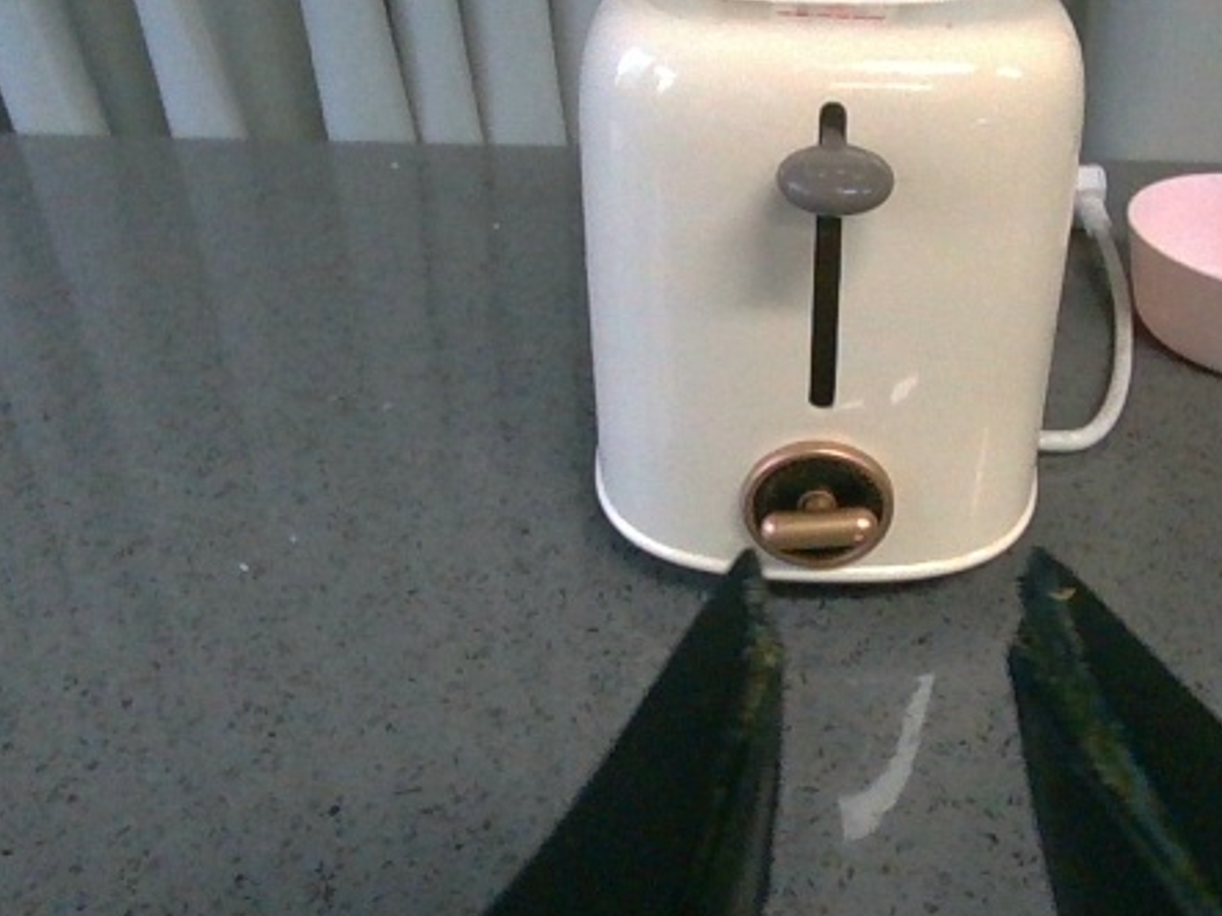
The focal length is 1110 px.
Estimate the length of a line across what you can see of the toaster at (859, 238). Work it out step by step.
Real size ≈ 11.9 cm
Endpoints: (586, 238), (1068, 238)
Size in pixels = 1068 - 586 = 482 px
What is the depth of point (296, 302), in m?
0.475
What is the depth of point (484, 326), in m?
0.456
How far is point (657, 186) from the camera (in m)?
0.253
